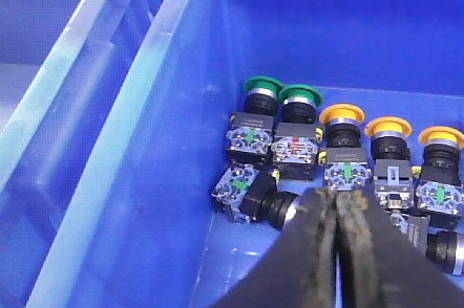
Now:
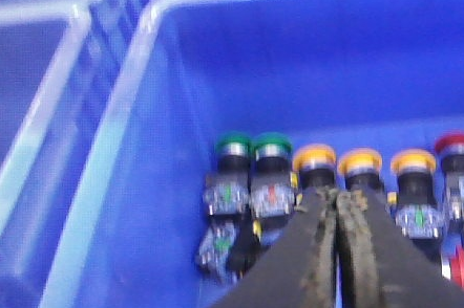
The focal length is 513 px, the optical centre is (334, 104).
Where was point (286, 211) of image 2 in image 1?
[307, 160]
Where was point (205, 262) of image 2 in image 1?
[220, 195]
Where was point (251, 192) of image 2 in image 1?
[275, 138]
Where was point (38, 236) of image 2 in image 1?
[63, 149]
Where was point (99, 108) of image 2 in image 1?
[136, 26]
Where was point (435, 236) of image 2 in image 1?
[454, 212]
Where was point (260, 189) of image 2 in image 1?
[284, 137]
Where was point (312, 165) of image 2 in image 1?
[340, 120]
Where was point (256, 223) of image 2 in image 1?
[276, 169]
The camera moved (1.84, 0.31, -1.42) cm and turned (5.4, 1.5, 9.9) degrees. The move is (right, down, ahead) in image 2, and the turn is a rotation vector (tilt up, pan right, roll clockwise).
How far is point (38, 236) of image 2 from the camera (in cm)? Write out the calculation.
Same point in image 1: (63, 149)
Lens distortion: small
With the camera's turn undone = (63, 149) rotated by (-5.4, -1.5, -9.9) degrees = (57, 248)
Shift in x = 57 - 38 = 19 px
Pixels from centre = 57 - 334 = -277 px
Depth = (focal length * move right - pixels from centre * move ahead) / shift = (513 * 1.84 - (-277) * (-1.42)) / 19 = (943.92 - 393.34) / 19 = 550.58 / 19 = 29.0 cm
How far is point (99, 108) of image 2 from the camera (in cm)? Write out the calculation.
Same point in image 1: (136, 26)
Lens distortion: small
With the camera's turn undone = (136, 26) rotated by (-5.4, -1.5, -9.9) degrees = (115, 110)
Shift in x = 115 - 99 = 16 px
Pixels from centre = 115 - 334 = -219 px
Depth = (focal length * move right - pixels from centre * move ahead) / shift = (513 * 1.84 - (-219) * (-1.42)) / 16 = (943.92 - 310.98) / 16 = 632.94 / 16 = 39.6 cm
